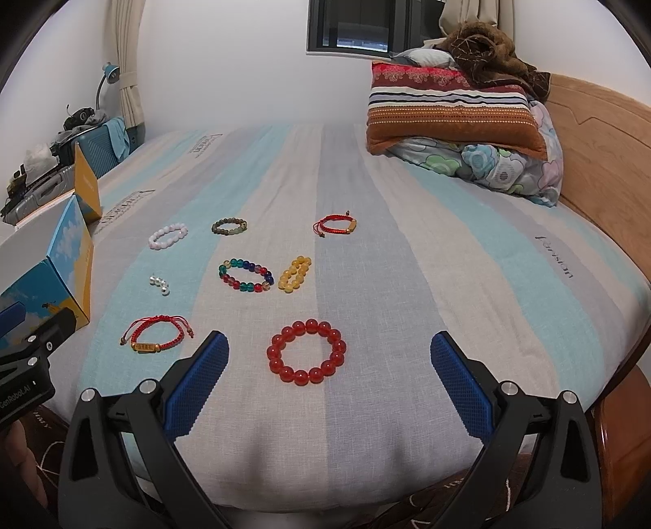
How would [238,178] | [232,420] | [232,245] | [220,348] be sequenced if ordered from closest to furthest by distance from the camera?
[220,348], [232,420], [232,245], [238,178]

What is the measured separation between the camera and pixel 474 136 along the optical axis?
0.640m

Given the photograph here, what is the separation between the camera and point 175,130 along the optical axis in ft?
3.436

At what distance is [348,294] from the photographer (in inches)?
11.57

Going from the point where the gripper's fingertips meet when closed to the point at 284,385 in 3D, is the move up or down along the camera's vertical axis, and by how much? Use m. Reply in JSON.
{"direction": "down", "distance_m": 0.070}

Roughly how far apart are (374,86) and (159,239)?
91.5 cm

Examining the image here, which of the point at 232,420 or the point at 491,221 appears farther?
the point at 491,221

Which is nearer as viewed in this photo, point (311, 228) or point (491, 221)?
point (311, 228)

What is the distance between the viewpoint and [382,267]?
337 mm

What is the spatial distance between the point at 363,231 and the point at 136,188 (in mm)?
728

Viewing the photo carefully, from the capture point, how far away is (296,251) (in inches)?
13.83

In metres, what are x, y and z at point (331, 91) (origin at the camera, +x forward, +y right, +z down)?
(1.028, -0.006, -0.864)

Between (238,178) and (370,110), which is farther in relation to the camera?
(370,110)

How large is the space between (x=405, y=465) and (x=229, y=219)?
42.9 cm

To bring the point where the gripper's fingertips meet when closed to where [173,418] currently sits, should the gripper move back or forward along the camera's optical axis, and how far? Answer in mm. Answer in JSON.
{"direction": "back", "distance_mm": 74}

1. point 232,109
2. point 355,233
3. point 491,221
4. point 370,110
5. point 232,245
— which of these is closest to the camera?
point 232,245

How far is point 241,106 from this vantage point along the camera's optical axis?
1.033 meters

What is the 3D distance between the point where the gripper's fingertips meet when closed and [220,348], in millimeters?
59

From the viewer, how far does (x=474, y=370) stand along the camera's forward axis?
0.244 ft

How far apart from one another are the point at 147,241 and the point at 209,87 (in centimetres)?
109.9

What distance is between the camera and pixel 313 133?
995 mm

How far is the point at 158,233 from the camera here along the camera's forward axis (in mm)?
364

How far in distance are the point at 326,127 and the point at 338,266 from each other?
0.994 m

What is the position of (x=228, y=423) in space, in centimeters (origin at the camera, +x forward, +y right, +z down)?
(16.8, -8.8, 13.3)

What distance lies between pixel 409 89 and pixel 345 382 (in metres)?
0.961

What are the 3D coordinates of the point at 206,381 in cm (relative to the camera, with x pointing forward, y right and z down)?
(8.2, -4.9, 4.5)

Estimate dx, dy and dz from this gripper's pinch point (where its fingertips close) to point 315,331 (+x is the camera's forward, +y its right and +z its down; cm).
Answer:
(12.3, -1.9, 3.2)
